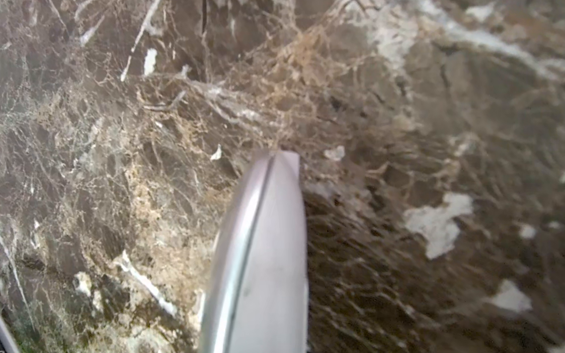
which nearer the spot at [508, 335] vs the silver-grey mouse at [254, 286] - The silver-grey mouse at [254, 286].
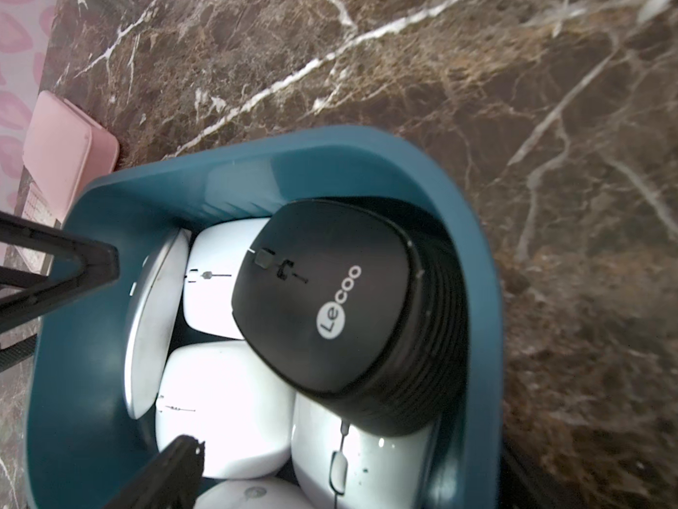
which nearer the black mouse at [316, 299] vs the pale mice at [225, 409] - The black mouse.
